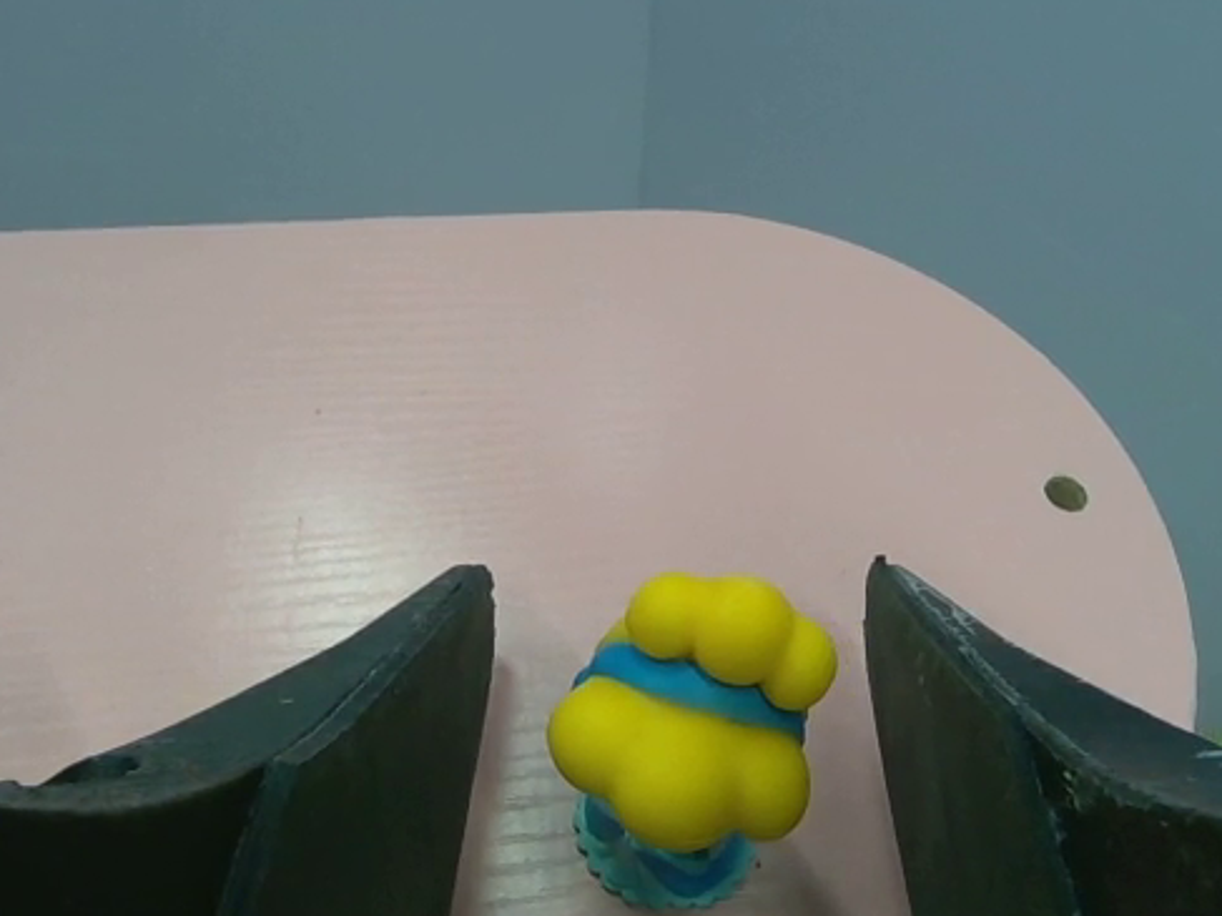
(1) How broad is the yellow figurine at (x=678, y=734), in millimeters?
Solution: ~29 mm
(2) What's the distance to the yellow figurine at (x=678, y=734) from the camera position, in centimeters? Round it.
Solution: ~10 cm
